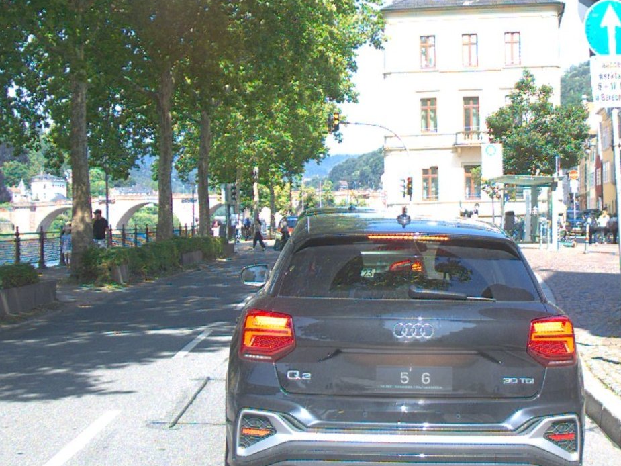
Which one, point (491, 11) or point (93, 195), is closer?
point (93, 195)

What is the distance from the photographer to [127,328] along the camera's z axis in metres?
15.6

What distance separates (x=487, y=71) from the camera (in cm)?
6795

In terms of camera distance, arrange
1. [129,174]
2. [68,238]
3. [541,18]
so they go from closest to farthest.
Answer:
[68,238]
[129,174]
[541,18]

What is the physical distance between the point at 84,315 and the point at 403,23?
2086 inches

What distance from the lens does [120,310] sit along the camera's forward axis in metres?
19.6

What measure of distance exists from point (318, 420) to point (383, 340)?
1.66ft

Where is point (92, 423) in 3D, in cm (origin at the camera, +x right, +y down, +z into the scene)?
(-161, 135, 818)

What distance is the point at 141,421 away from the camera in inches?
321

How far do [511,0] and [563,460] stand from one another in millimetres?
65505

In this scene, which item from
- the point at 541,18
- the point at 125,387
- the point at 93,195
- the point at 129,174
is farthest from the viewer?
the point at 541,18

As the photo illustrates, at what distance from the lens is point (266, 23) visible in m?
34.5

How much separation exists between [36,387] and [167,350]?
8.07 ft

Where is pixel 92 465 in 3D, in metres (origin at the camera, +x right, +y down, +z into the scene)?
(-1.31, 1.34, 6.67)

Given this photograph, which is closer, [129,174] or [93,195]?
[93,195]

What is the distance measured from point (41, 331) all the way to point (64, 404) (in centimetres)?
751

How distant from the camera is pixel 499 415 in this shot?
4.93 metres

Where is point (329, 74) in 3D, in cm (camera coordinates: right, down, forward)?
(78, -604, 4325)

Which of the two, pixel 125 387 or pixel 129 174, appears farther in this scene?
pixel 129 174

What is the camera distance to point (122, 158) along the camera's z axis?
49672mm

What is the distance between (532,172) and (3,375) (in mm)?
34310

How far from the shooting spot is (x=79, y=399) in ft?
30.3

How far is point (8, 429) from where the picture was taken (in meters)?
8.23
